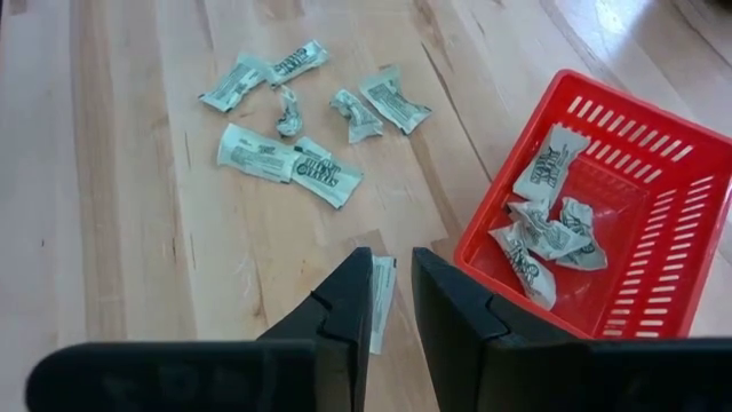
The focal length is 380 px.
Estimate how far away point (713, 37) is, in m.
0.314
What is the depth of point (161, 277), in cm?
25.1
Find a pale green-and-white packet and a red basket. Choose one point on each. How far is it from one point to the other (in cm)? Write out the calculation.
Pale green-and-white packet: pixel (332, 177), depth ≈ 27.2 cm
Red basket: pixel (652, 171), depth ≈ 25.1 cm
Gap in the image plane ≈ 21.9 cm
Depth gap = 27.2 - 25.1 = 2.1 cm
Distance = √(gap in the image plane² + depth gap²) = √(21.9² + 2.1²) = 22.0 cm
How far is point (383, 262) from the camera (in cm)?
24.8
